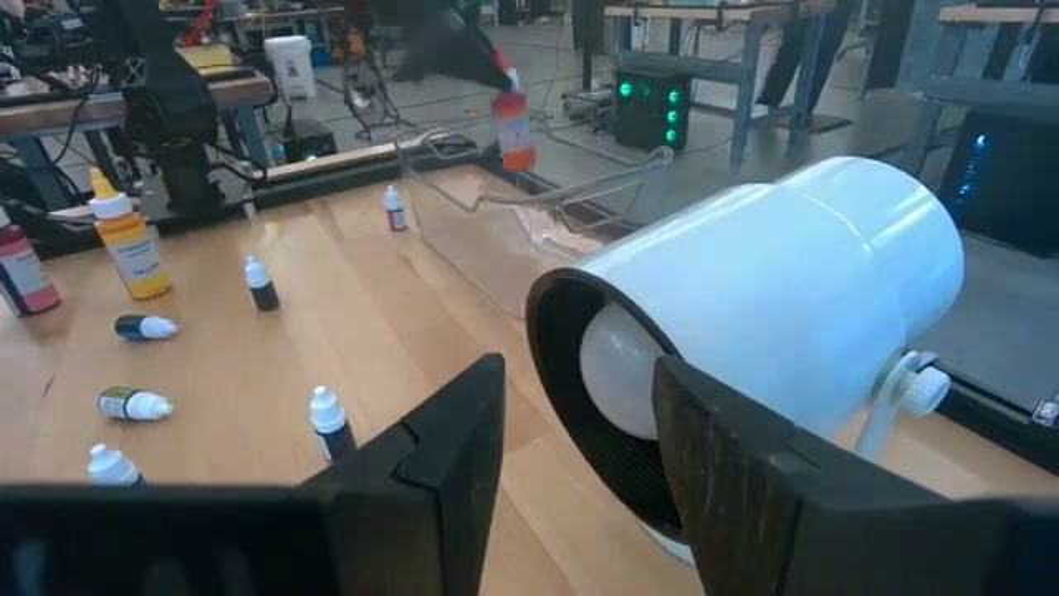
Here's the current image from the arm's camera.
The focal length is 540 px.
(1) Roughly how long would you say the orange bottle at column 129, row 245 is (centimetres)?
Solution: 11.8
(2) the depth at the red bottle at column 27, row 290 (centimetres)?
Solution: 46.8
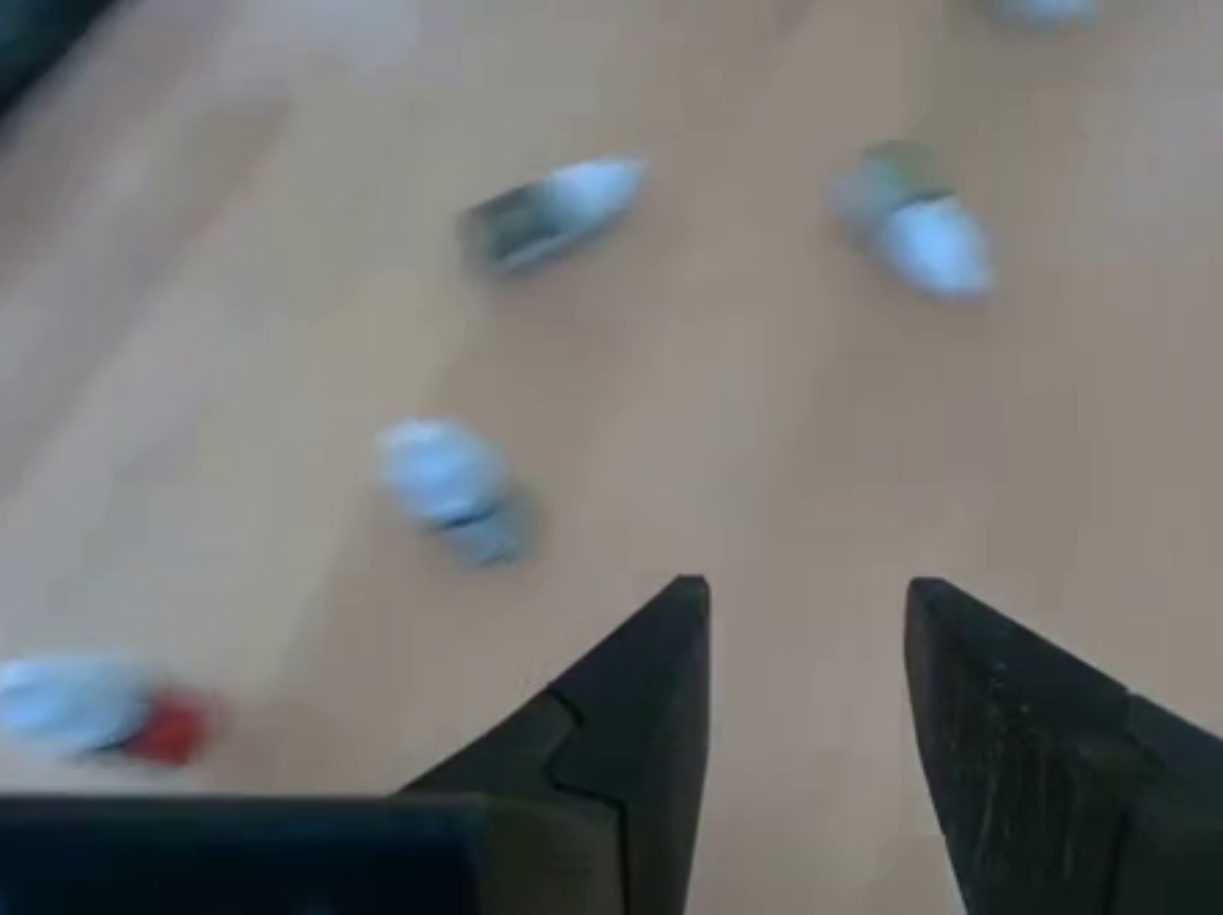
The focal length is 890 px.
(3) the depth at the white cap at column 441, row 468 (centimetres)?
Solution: 17.7
